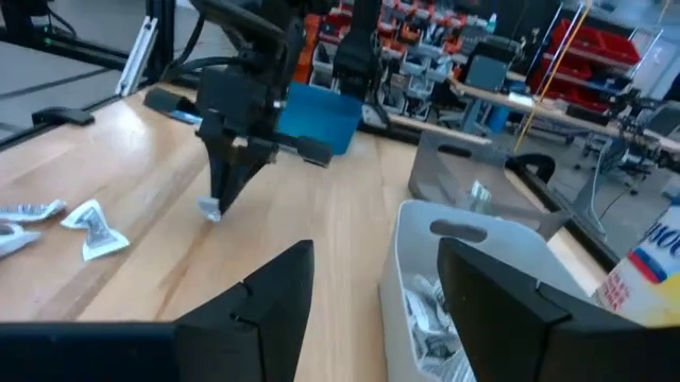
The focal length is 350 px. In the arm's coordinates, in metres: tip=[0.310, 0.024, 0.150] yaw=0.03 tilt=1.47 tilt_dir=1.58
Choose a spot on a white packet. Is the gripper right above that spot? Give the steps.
White packet: at (104, 240)
Going straight down, the gripper lands: below the image
Gap right in the image ~ -0.179 m
Gap up in the image ~ 0.141 m
Image right, in the arm's axes = (cos(yaw), sin(yaw)) = (cos(0.03), sin(0.03)) = (1.000, 0.030)
Image up, in the arm's axes = (-sin(yaw), cos(yaw)) = (-0.030, 1.000)
Move = gap right * image right + gap up * image up = -0.179 * (1.000, 0.030) + 0.141 * (-0.030, 1.000) = (-0.183, 0.136) m
Goal = tip + move = (0.310, 0.024) + (-0.183, 0.136) = (0.127, 0.160) m
Length of the move = sqrt((-0.183)**2 + 0.136**2) = 0.228 m
Lined up (within 0.02 m)? 0.228 >= 0.02, so no
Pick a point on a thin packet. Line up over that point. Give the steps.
Thin packet: at (15, 238)
Going straight down, the gripper lands: below the image
Gap right in the image ~ -0.230 m
Gap up in the image ~ 0.122 m
Image right, in the arm's axes = (cos(yaw), sin(yaw)) = (cos(0.03), sin(0.03)) = (1.000, 0.030)
Image up, in the arm's axes = (-sin(yaw), cos(yaw)) = (-0.030, 1.000)
Move = gap right * image right + gap up * image up = -0.230 * (1.000, 0.030) + 0.122 * (-0.030, 1.000) = (-0.234, 0.115) m
Goal = tip + move = (0.310, 0.024) + (-0.234, 0.115) = (0.076, 0.139) m
Length of the move = sqrt((-0.234)**2 + 0.115**2) = 0.261 m
Lined up to begin with (within 0.02 m)? 0.261 >= 0.02, so no
